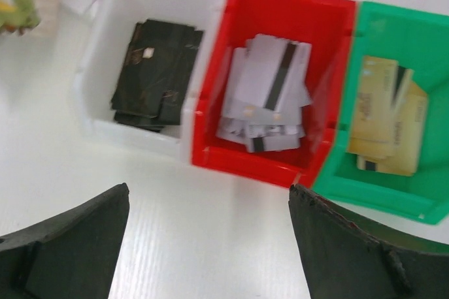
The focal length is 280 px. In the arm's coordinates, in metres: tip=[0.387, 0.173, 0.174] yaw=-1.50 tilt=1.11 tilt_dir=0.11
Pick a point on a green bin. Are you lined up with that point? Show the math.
Green bin: at (438, 44)
Going straight down, the gripper lands at: (219, 205)
Error right in the picture ≈ 0.209 m
Error up in the picture ≈ 0.147 m
Picture right, in the arm's axes = (cos(yaw), sin(yaw)) = (cos(-1.50), sin(-1.50)) = (0.071, -0.997)
Picture up, in the arm's axes = (-sin(yaw), cos(yaw)) = (0.997, 0.071)
Move = error right * picture right + error up * picture up = 0.209 * (0.071, -0.997) + 0.147 * (0.997, 0.071) = (0.161, -0.198) m
Target = tip + move = (0.387, 0.173) + (0.161, -0.198) = (0.548, -0.025) m
Distance to move = sqrt(0.161^2 + (-0.198)^2) = 0.255 m
Lined up (within 0.02 m)? 0.255 >= 0.02, so no
